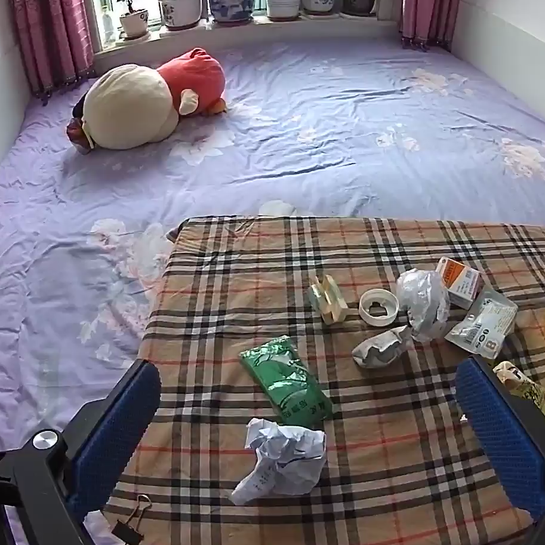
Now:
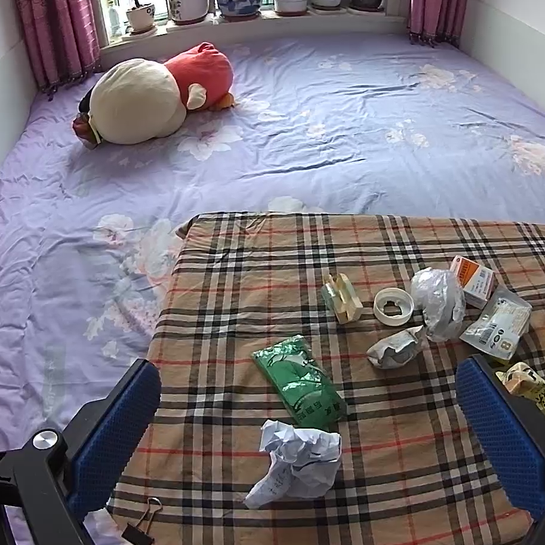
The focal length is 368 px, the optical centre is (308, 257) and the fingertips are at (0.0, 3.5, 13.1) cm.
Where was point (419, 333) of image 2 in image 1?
[404, 333]
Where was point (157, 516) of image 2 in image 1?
[146, 513]
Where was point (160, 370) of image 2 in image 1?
[159, 370]
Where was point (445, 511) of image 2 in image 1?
[431, 509]
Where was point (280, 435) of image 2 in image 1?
[265, 432]
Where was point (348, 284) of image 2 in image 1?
[333, 285]
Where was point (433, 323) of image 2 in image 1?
[418, 323]
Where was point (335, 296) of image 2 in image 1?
[321, 297]
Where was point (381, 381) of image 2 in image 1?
[366, 381]
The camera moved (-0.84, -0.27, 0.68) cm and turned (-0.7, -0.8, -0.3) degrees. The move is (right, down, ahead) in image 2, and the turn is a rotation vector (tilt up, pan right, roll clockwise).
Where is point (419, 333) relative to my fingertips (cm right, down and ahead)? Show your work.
In image 1: (404, 333)
Lens distortion: too large to triangulate
Estimated depth ~ 30.6 cm
Right of the camera ~ 9.8 cm
Down from the camera ~ 6.7 cm
Offset = (right, down, depth) - fingertips = (9.8, 6.7, 30.6) - (0.0, 3.5, 13.1) = (9.8, 3.2, 17.5) cm
Between the fingers? no
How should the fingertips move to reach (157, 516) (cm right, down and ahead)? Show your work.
In image 1: (146, 513)
Lens distortion: significant, but it mostly cancels in the depth
Corrected for the turn = (146, 513) rotated by (0.7, 0.8, 0.3) degrees = (152, 504)
Disparity in y = 504 - 516 = -12 px
Pixels from centre = 504 - 257 = 247 px
Depth = (focal length * move down - pixels from centre * move ahead) / disparity = (368 * (-0.27) - 247 * 0.68) / (-12) = (-99.36 - 167.96) / (-12) = -267.32 / (-12) = 22.3 cm
Right of the camera ~ -12.2 cm
Down from the camera ~ 20.9 cm
Offset = (right, down, depth) - fingertips = (-12.2, 20.9, 22.3) - (0.0, 3.5, 13.1) = (-12.2, 17.4, 9.2) cm
Between the fingers? no
